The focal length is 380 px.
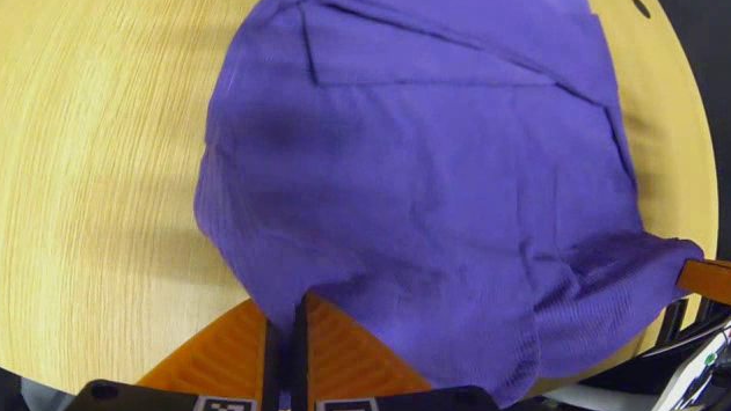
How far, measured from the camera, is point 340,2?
0.287m

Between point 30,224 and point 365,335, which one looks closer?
point 365,335

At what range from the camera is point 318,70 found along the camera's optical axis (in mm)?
268

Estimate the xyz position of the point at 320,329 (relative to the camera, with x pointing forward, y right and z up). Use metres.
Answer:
(0.127, -0.014, -0.051)

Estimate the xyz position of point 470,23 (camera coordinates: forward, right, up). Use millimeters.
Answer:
(323, 117, 199)

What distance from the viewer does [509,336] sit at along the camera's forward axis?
0.846ft

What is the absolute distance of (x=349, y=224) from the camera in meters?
0.255

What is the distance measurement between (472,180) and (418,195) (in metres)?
0.051

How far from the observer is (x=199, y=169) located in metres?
0.237

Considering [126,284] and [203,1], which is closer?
[126,284]

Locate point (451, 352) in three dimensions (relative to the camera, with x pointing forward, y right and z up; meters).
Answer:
(0.245, 0.066, -0.121)

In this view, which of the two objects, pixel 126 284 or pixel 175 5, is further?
pixel 175 5

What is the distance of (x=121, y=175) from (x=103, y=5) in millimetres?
197

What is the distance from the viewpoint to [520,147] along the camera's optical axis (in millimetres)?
316

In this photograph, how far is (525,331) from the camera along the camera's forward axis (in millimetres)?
259

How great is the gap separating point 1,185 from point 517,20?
21.20 inches

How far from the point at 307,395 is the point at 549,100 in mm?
373

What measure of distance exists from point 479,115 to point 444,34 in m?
0.093

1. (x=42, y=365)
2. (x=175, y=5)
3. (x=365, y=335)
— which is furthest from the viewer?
(x=175, y=5)

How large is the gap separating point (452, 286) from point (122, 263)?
0.766ft

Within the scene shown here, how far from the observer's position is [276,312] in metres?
0.138

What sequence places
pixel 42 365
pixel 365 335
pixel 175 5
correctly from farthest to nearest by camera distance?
1. pixel 175 5
2. pixel 42 365
3. pixel 365 335

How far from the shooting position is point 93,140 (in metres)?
0.217
